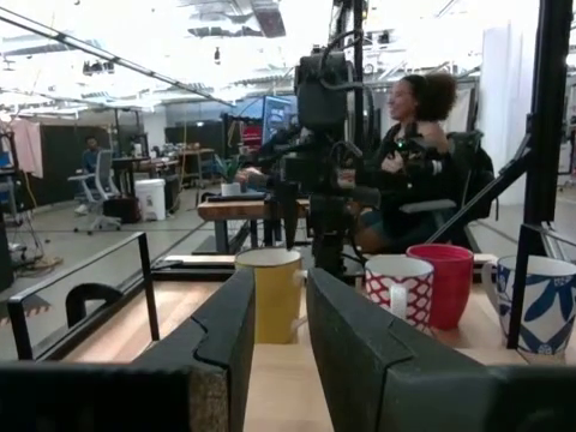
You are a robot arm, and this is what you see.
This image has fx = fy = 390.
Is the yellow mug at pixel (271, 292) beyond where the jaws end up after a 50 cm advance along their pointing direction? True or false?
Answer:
false
